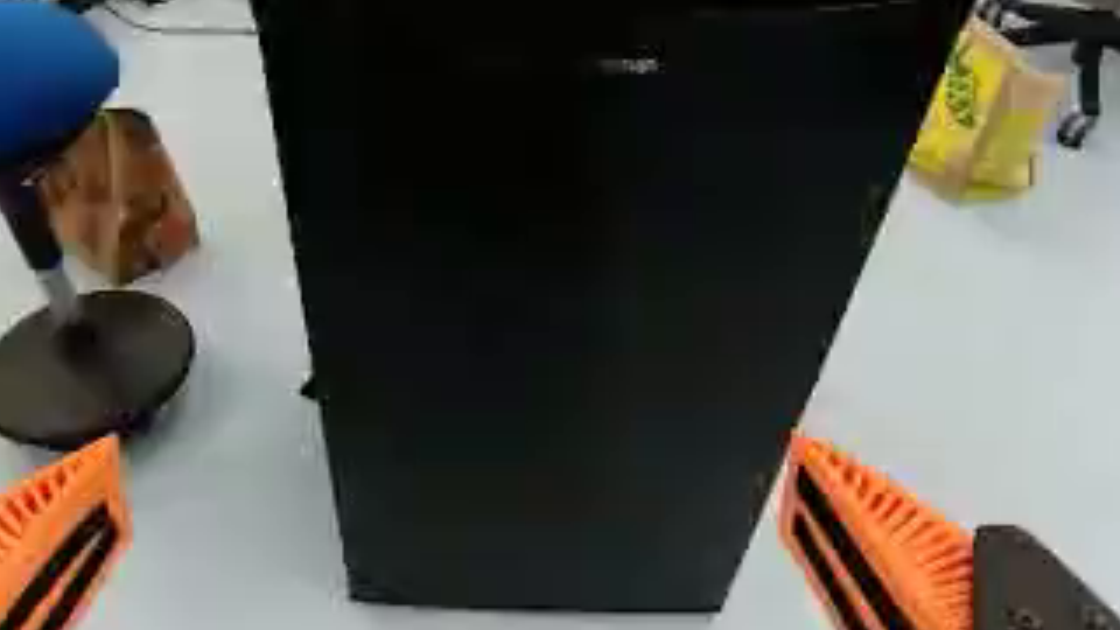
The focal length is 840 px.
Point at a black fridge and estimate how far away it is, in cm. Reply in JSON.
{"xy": [603, 68], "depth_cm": 54.6}
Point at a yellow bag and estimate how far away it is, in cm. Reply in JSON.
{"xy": [992, 103], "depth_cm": 153.4}
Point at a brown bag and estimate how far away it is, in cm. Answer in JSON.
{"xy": [113, 190], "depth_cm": 136.0}
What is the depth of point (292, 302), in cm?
142.1
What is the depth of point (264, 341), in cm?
134.8
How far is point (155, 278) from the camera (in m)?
1.48
